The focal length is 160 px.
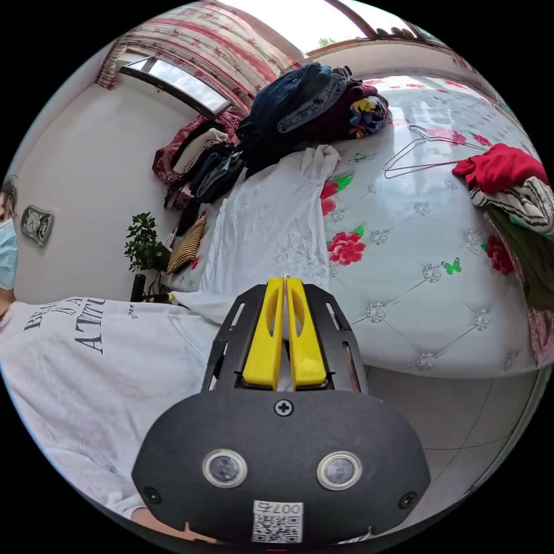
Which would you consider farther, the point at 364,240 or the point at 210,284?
the point at 210,284

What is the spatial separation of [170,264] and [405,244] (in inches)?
39.42

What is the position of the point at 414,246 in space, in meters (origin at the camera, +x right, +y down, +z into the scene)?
(0.204, -0.056, 0.189)

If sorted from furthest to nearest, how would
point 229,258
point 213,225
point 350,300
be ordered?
point 213,225 > point 229,258 > point 350,300

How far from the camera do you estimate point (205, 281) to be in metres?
0.519

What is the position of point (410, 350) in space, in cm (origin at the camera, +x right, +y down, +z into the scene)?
(17.2, 8.6, 15.9)

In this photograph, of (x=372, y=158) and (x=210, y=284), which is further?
(x=210, y=284)

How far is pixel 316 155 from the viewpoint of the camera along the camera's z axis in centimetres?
36.7

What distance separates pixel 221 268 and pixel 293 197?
0.301m

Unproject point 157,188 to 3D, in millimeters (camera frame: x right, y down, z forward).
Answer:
(-1030, -815, 1030)

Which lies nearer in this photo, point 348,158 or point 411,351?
point 411,351

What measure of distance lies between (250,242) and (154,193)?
4.280 feet

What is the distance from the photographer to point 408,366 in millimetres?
160

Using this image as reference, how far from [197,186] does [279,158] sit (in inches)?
18.58

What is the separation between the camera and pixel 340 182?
12.31 inches

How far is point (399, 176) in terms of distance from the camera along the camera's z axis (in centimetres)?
22.7

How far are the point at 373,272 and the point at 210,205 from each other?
0.951m

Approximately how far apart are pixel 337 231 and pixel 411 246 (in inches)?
5.21

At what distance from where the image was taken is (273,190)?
46.6 centimetres

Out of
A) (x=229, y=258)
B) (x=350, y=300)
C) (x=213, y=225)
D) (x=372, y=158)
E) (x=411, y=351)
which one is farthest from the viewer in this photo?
(x=213, y=225)

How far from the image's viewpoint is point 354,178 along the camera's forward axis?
293 mm

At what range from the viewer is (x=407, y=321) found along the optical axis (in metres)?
0.170

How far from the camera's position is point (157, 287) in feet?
3.724
